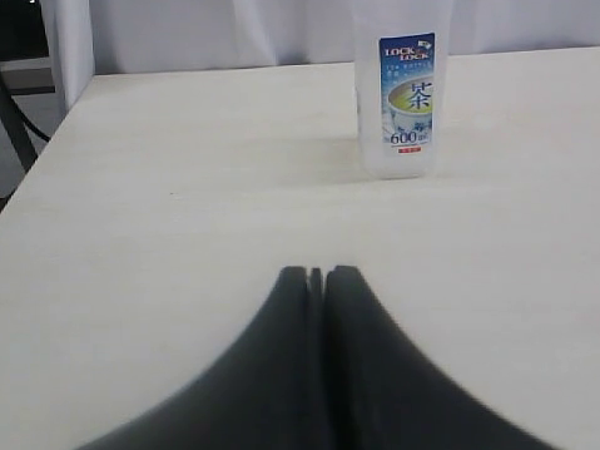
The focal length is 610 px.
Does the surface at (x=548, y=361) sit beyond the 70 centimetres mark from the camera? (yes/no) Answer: no
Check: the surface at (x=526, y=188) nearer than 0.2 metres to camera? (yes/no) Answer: no
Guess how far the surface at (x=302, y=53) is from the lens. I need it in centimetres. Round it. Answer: It's roughly 66 centimetres from the lens.
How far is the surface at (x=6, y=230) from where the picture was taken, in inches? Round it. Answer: I'd say 18 inches.
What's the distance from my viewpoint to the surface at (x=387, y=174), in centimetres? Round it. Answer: About 48 centimetres.
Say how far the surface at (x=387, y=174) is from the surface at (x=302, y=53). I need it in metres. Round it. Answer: Estimated: 0.25 metres.
